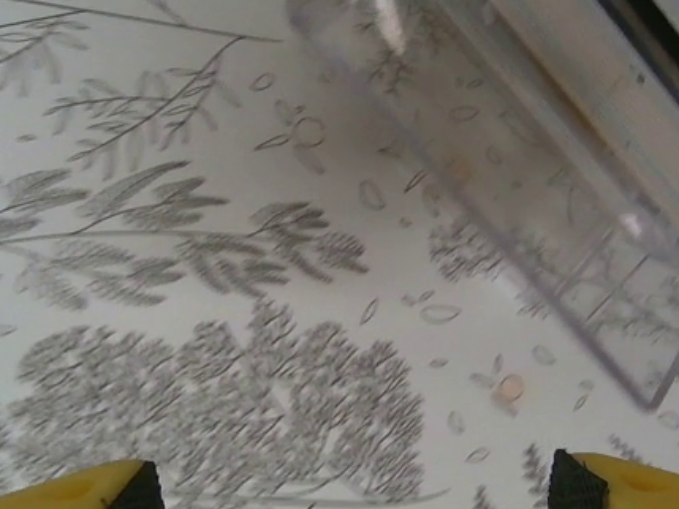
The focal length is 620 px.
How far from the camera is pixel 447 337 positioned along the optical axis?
6.97 inches

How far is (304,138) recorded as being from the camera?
0.166 m

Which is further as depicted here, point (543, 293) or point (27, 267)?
point (543, 293)

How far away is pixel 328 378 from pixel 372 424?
0.061 ft

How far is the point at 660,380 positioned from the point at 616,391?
0.017 meters

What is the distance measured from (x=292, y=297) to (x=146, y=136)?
0.056 metres

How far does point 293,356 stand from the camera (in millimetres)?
166

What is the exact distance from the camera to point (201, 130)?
0.160 m

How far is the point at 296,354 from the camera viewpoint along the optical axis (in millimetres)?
166

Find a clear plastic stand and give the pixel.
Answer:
[551, 109]

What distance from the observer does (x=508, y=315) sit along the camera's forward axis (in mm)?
182

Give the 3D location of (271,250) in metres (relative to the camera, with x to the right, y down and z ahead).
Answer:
(-0.018, -0.001, 0.164)

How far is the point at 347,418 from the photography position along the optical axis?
17.0cm

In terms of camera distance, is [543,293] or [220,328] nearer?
[220,328]

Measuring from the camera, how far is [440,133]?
17.6 centimetres

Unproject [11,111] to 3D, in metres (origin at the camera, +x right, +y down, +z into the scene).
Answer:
(-0.079, -0.034, 0.149)
